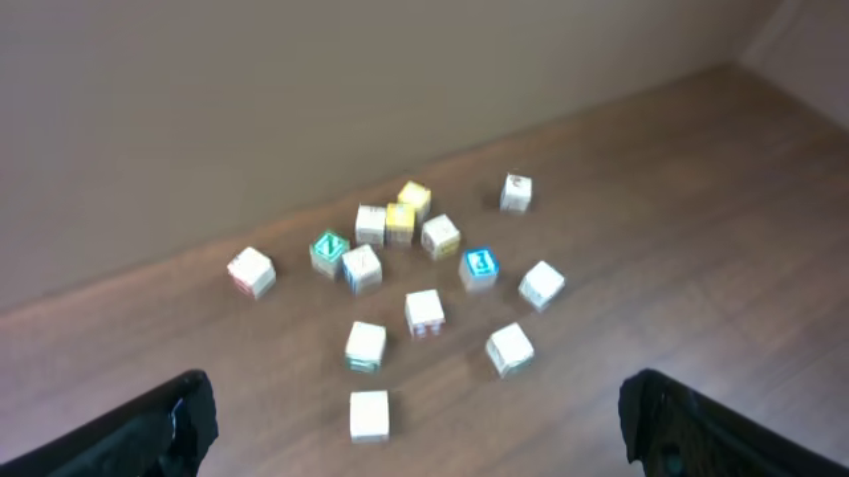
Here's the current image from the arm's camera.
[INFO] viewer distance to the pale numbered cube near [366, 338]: 15.1in.
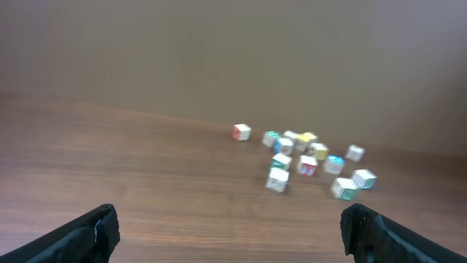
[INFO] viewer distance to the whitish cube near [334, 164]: 20.8in.
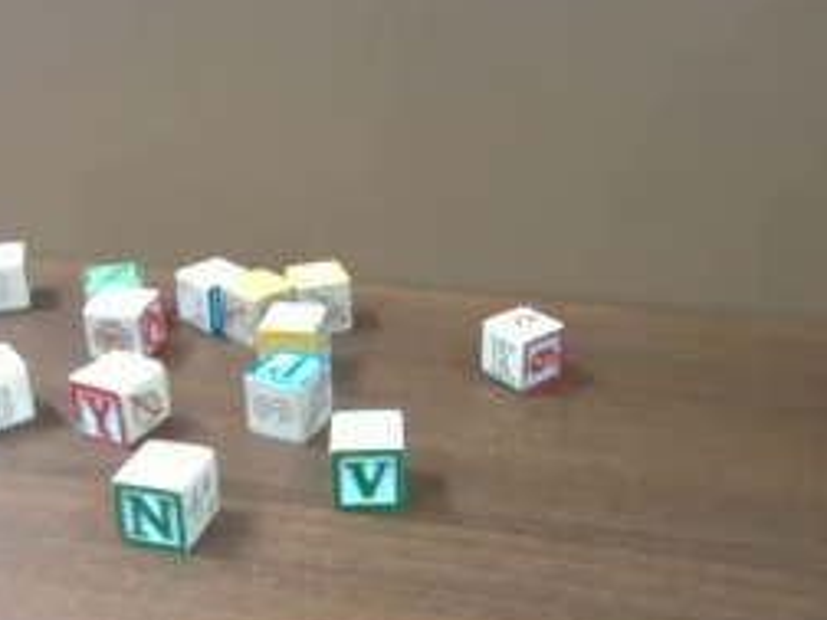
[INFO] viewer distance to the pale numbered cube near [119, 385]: 18.7in.
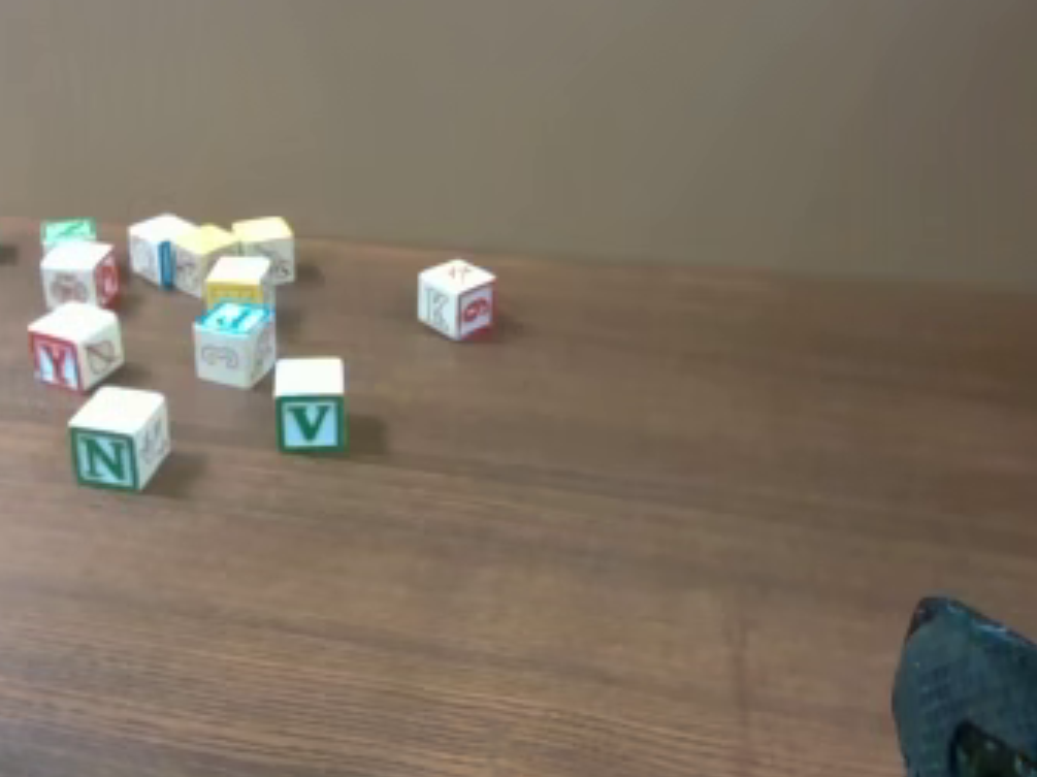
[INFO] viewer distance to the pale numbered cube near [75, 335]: 18.7in.
